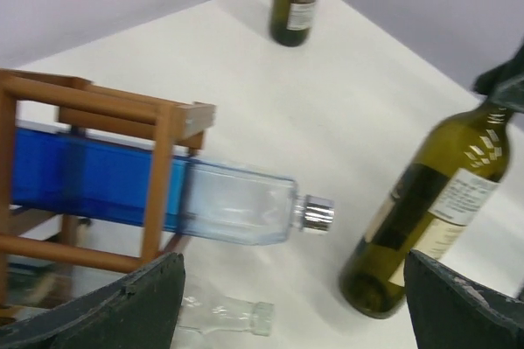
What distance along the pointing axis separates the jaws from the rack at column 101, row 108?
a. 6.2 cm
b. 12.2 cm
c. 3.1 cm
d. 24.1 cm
b. 12.2 cm
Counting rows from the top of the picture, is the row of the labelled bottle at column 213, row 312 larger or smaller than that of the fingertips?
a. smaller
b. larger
b. larger
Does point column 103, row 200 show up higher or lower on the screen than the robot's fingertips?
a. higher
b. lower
a. higher
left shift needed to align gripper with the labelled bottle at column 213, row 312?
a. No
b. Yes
b. Yes
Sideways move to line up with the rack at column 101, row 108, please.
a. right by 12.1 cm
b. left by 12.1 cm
b. left by 12.1 cm
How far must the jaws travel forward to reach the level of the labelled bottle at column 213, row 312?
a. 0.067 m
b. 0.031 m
a. 0.067 m
